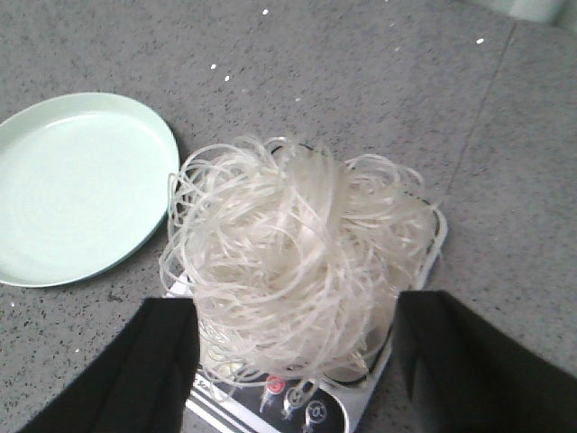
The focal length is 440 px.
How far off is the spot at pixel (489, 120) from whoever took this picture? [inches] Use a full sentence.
Looking through the camera, the spot at pixel (489, 120) is about 16.0 in away.
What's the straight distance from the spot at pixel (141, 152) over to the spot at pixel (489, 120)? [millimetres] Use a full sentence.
In the real scene, the spot at pixel (141, 152) and the spot at pixel (489, 120) are separated by 315 mm, point to point.
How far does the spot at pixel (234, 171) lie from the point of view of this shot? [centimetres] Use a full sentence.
Relative to the camera, the spot at pixel (234, 171) sits at a depth of 29.9 cm.
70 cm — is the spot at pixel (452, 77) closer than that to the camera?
Yes
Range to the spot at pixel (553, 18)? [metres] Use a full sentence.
The spot at pixel (553, 18) is at a depth of 0.472 m.
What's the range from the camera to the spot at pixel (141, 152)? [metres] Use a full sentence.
The spot at pixel (141, 152) has a depth from the camera of 0.395 m.
